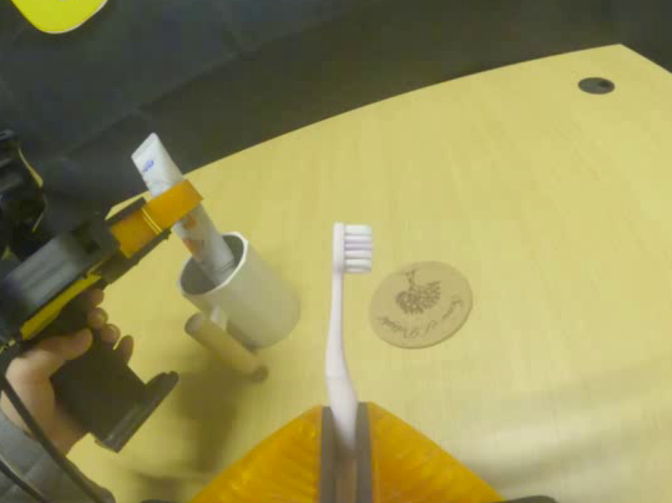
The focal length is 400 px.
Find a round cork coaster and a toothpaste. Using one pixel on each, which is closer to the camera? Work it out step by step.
Round cork coaster: pixel (422, 303), depth ≈ 35.6 cm
Toothpaste: pixel (195, 228), depth ≈ 31.2 cm
Depths: 31.2 < 35.6
Closer to the camera: toothpaste
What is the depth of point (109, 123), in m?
0.743
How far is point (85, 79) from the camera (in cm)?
65.9
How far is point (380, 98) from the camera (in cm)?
66.5
